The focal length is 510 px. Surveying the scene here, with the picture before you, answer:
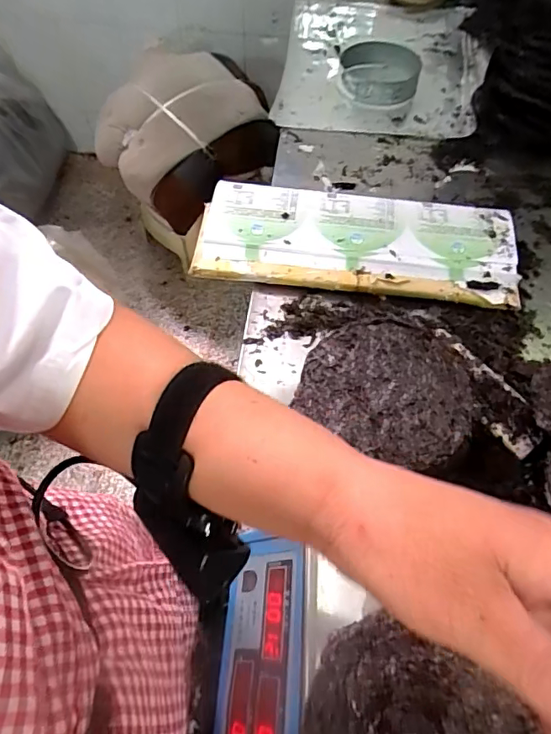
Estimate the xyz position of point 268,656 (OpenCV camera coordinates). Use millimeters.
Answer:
(-6, 241, 423)

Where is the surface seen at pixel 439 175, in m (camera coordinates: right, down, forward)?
(0.311, -0.364, 0.965)

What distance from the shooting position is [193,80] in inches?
64.52

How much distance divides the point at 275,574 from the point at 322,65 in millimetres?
1188

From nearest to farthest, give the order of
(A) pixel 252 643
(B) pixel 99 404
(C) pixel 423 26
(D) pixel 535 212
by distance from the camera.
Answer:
(B) pixel 99 404 < (A) pixel 252 643 < (D) pixel 535 212 < (C) pixel 423 26

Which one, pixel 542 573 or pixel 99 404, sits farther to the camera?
pixel 99 404

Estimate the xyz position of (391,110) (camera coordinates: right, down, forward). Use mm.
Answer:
(248, -546, 1084)

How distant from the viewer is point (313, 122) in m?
1.10

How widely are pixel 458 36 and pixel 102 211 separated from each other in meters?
1.48

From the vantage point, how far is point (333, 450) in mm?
204

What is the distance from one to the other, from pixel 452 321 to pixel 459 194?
30.7 cm

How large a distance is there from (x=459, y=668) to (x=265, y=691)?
0.16 m

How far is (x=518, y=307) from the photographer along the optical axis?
0.78 metres

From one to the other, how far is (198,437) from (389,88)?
109.3cm

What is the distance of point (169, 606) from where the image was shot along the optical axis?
1.308 feet

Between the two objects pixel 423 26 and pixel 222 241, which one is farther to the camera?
pixel 423 26

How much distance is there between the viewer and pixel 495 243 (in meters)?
0.81

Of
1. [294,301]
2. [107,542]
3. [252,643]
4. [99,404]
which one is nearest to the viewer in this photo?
[99,404]

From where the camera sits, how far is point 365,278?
803 mm

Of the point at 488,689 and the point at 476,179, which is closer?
the point at 488,689

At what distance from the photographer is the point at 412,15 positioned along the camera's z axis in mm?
1335

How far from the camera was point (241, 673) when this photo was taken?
43.8 cm

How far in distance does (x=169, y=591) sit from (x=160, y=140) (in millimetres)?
1286
